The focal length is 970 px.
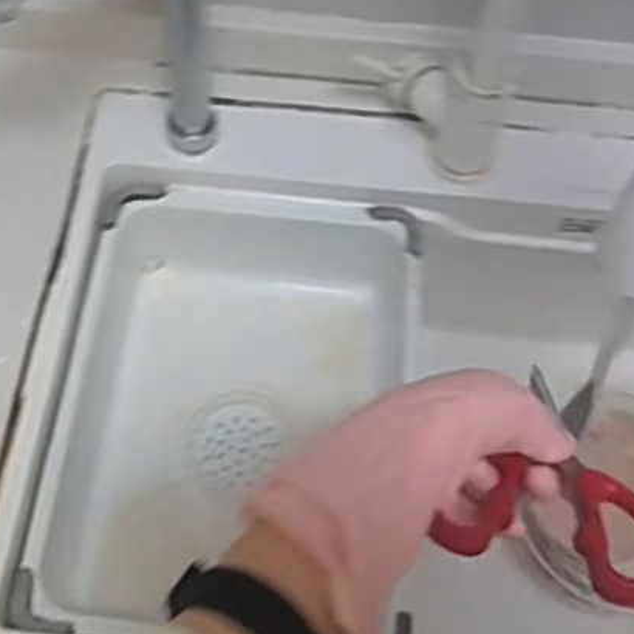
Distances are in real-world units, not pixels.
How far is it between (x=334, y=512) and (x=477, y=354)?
1.834 feet

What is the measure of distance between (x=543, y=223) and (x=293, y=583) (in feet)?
1.629

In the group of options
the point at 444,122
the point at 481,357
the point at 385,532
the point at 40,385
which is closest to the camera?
the point at 385,532

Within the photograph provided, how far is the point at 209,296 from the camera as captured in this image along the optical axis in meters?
0.821

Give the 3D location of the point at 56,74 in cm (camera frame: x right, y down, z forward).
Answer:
(-21.6, -20.1, 78.6)

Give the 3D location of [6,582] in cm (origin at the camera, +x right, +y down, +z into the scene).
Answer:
(-19.4, 16.6, 60.8)

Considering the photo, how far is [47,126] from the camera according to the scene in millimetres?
784

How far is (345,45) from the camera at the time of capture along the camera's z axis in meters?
0.749

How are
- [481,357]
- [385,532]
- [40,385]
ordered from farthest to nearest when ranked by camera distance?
[481,357]
[40,385]
[385,532]

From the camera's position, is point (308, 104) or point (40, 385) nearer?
point (40, 385)

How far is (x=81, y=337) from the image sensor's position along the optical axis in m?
0.716

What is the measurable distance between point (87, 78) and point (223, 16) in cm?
12.6

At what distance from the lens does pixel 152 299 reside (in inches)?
32.05

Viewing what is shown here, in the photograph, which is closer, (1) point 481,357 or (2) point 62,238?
(2) point 62,238

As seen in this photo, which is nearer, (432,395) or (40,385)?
(432,395)

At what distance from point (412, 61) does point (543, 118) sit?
13.3 centimetres

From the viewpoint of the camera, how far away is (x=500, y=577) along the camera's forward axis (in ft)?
2.670

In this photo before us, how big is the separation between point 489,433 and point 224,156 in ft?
1.297

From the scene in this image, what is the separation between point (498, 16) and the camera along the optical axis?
696 mm

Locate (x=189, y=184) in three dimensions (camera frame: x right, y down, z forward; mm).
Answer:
(-103, -107, 774)

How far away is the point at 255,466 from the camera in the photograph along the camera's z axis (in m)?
0.780

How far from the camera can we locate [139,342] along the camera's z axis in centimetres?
80.5

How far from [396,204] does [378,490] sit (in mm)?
409
